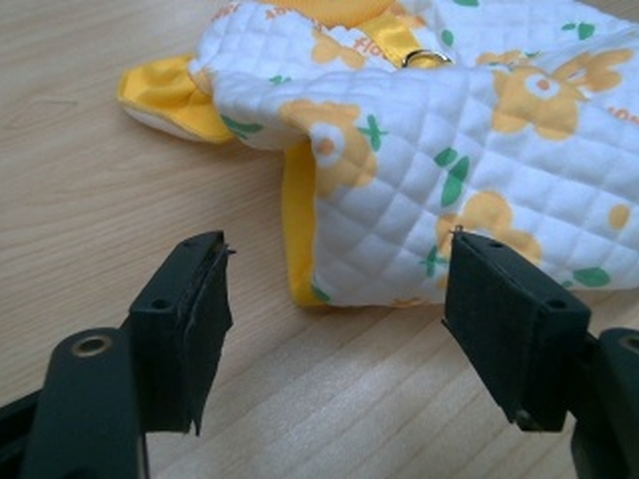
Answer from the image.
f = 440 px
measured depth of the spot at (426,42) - 21 cm.
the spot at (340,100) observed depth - 11 cm.
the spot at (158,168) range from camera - 17 cm.
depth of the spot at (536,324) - 7 cm.
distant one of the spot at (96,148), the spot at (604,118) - The spot at (96,148).
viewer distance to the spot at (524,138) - 12 cm.
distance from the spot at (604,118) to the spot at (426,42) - 11 cm.
